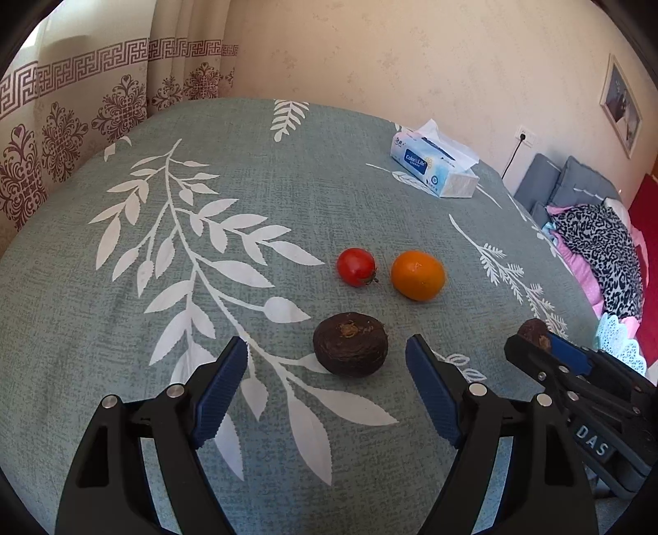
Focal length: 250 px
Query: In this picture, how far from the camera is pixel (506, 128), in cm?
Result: Roughly 98.6 cm from the viewpoint.
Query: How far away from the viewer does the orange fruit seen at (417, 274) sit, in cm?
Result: 17.0 cm or so.
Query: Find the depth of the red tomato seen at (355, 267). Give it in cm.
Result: The depth is 17.2 cm.
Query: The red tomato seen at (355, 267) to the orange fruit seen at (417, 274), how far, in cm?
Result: Looks like 4.4 cm.
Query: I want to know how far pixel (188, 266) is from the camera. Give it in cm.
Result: Depth: 16.1 cm.
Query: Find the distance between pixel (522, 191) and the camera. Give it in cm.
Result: The depth is 124.9 cm.
